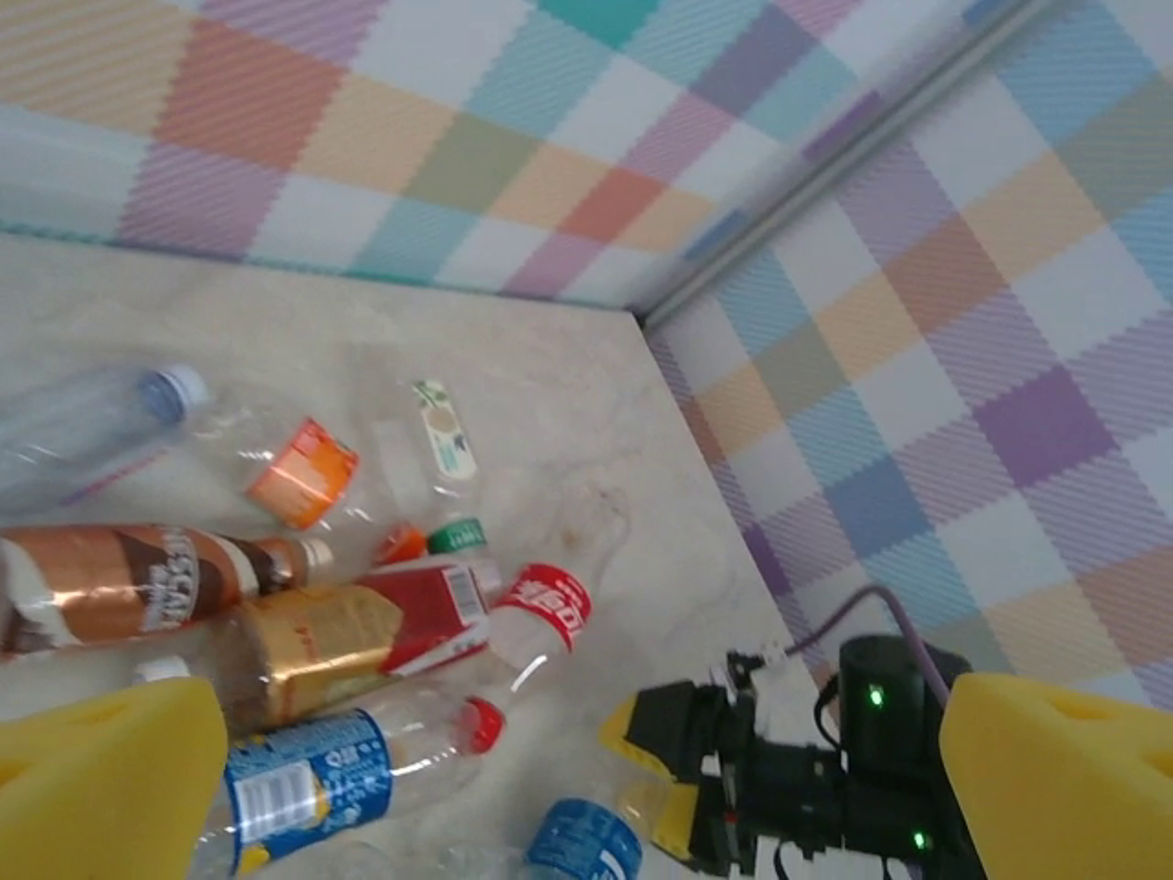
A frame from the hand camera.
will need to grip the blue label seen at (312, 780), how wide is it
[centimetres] Roughly 7.2 centimetres.
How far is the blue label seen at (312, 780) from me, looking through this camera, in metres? Roughly 0.328 metres.
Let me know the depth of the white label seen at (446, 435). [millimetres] Roughly 491 millimetres.
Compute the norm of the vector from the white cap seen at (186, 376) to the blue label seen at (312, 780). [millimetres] Roughly 228 millimetres.
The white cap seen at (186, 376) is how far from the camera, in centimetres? Roughly 40.2 centimetres.
